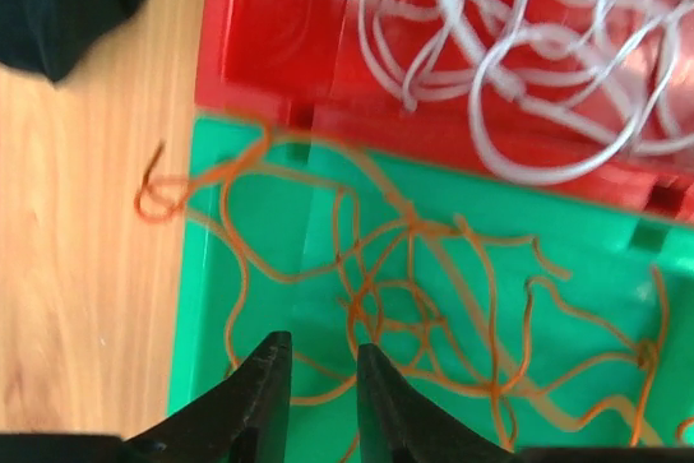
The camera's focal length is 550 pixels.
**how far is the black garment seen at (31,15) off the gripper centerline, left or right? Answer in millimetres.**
Left 115 mm.

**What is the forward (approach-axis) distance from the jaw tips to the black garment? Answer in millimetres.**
Approximately 130 mm.

